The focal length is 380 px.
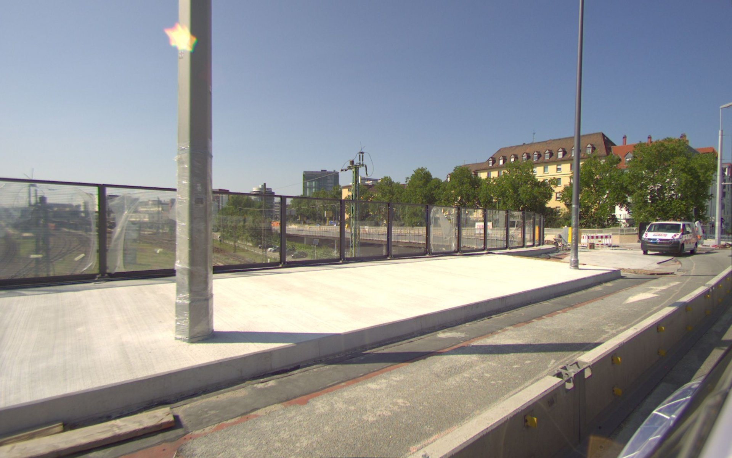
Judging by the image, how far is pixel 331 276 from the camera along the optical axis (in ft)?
28.2

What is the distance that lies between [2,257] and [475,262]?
11246mm

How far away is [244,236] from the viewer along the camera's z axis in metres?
9.43

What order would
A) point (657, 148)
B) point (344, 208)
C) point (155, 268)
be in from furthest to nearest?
point (155, 268) → point (657, 148) → point (344, 208)

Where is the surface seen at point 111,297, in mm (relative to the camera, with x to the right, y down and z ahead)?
(-3910, 1099, 5920)

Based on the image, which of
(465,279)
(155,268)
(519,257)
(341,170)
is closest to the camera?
(465,279)

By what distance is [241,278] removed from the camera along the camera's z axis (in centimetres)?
798

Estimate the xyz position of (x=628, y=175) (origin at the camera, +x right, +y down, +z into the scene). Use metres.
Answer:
(44.55, -7.83, 62.95)

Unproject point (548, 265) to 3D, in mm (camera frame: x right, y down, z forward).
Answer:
(5798, 1225, 11702)

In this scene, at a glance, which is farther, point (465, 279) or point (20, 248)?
point (465, 279)

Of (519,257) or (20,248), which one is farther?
(519,257)

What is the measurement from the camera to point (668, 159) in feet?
202

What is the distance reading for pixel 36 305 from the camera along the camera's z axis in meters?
5.36

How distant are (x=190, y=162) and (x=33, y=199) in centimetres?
485

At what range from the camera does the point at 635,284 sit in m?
10.2

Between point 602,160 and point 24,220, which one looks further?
point 602,160

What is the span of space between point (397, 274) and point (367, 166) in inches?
678

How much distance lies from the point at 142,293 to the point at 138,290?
0.33 m

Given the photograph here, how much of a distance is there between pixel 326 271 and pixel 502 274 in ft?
14.6

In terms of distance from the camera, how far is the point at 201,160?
4.23m

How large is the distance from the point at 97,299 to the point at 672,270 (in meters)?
17.1

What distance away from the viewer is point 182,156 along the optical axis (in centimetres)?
421

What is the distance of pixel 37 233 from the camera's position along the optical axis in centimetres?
691
